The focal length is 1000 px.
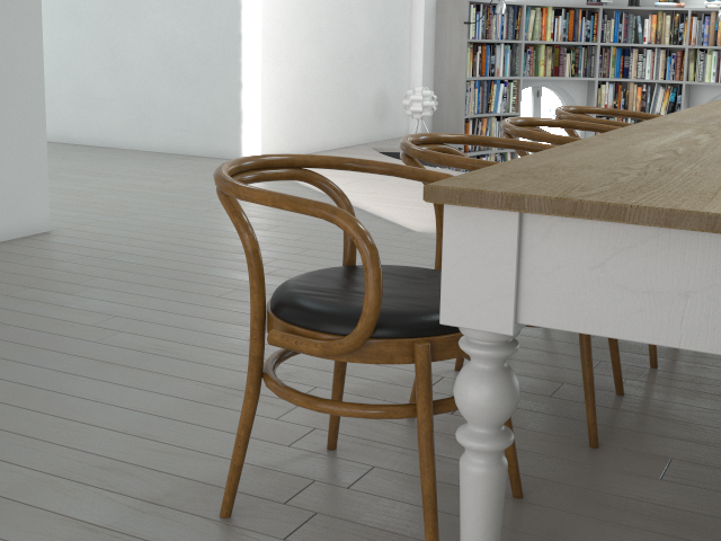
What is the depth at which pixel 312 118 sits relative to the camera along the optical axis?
8278mm

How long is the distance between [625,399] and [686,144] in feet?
3.42

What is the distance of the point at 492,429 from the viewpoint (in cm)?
148

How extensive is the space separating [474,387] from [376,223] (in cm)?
392

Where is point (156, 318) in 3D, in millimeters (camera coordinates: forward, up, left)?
(3548, -165, 712)

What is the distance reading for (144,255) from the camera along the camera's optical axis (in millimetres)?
4508

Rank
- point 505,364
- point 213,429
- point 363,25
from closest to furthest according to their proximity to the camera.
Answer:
1. point 505,364
2. point 213,429
3. point 363,25

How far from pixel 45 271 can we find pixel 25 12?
130cm

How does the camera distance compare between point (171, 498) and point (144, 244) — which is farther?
point (144, 244)

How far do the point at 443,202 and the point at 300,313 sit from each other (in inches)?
24.3

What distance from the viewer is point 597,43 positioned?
10.6 m

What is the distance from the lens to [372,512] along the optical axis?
2.16 meters

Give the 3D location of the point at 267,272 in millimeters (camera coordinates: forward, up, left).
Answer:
(4236, -6, 389)

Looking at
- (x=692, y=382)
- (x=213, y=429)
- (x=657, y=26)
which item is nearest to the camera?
(x=213, y=429)

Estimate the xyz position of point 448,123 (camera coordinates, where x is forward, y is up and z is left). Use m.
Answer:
(9.99, 1.48, -0.89)

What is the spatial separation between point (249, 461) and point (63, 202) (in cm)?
377

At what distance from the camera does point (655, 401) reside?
111 inches

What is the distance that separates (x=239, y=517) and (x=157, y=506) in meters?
0.19

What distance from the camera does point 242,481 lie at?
230 centimetres

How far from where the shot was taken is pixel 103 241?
4.77 meters

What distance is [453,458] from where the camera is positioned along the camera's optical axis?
2430 millimetres

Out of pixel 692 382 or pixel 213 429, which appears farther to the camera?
pixel 692 382

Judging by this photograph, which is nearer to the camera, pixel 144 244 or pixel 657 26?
pixel 144 244
